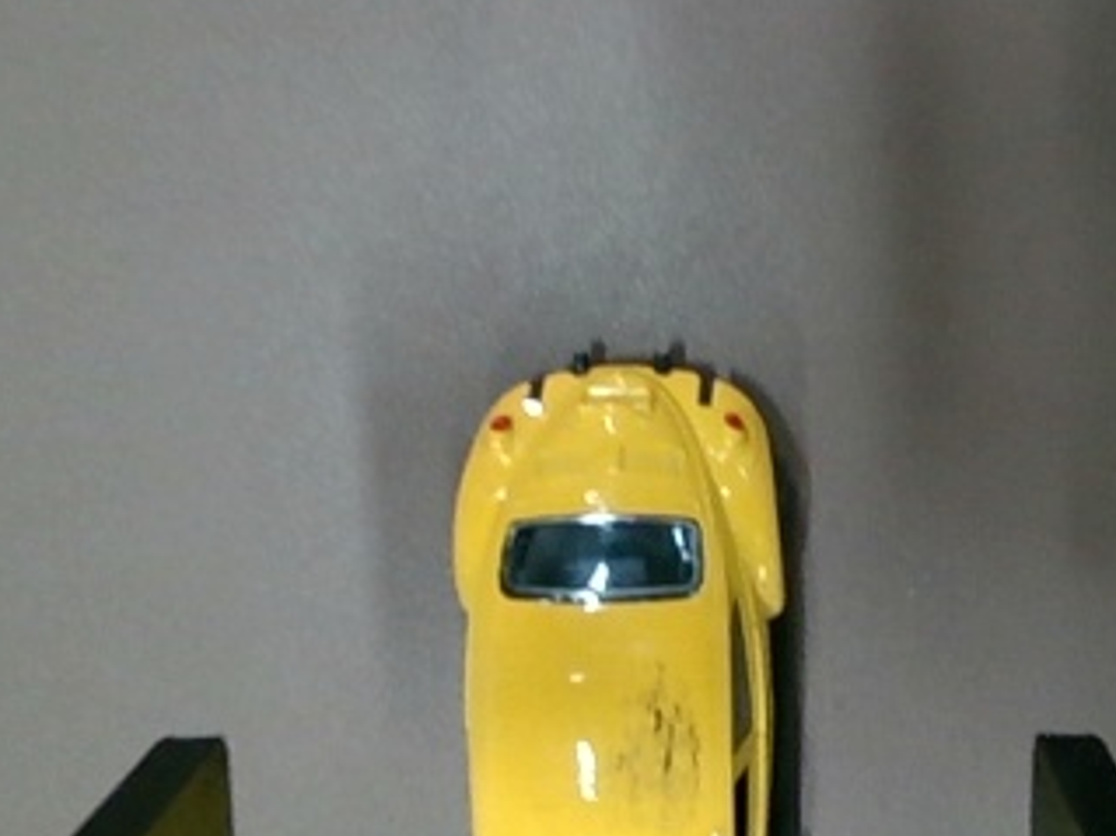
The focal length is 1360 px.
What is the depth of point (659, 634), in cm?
17.2
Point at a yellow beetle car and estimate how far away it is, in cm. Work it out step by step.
Position in the image: (620, 585)
Opposite edges: (466, 721), (770, 709)
Apparent span = √((770 − 466)² + (721 − 709)²) = 304 px
Physical span ≈ 4.0 cm
Distance from the camera = focal length × physical span ÷ apparent span = 1360 × 4.0 ÷ 304 = 17.9 cm
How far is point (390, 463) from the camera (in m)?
0.193
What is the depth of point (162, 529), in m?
0.197
